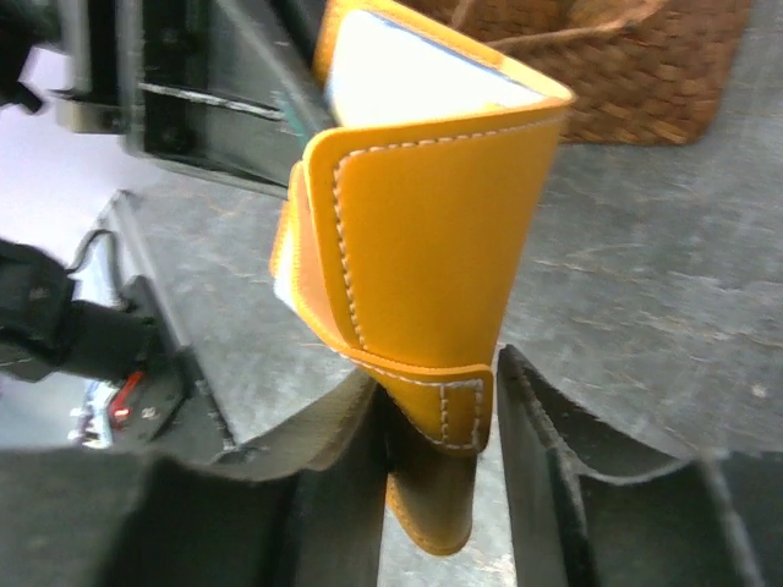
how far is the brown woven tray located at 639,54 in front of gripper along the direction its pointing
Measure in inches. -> 4.9 inches
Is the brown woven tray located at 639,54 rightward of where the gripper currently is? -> yes
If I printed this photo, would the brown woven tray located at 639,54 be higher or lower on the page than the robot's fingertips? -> higher
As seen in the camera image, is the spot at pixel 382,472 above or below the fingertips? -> below
